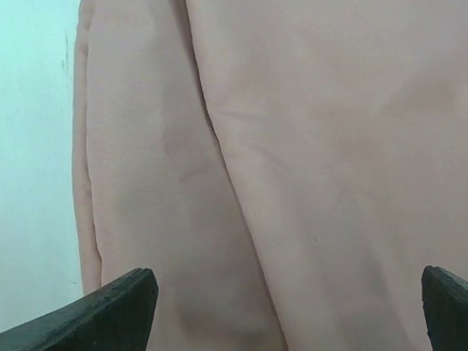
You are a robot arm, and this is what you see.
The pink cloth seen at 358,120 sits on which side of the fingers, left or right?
My answer: right.
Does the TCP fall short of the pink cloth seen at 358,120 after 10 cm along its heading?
Nope.
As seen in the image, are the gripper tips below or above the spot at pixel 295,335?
The gripper tips appear above the spot at pixel 295,335 in the image.
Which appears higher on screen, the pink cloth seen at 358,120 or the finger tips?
In the photo, the pink cloth seen at 358,120 appears higher than the finger tips.
